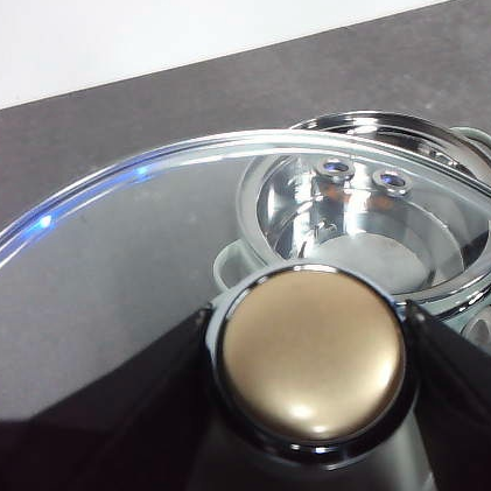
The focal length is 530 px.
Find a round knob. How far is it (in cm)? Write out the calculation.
Position in the image: (313, 344)
Edge pixels: (221, 355), (404, 355)
Span in pixels = 404 - 221 = 183 px
Real span ≈ 3.5 cm
Depth = focal length * real span / span in pixels = 530 * 3.5 / 183 = 10.1 cm
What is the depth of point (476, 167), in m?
0.495
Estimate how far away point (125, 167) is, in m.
0.200
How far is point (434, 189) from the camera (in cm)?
23.0
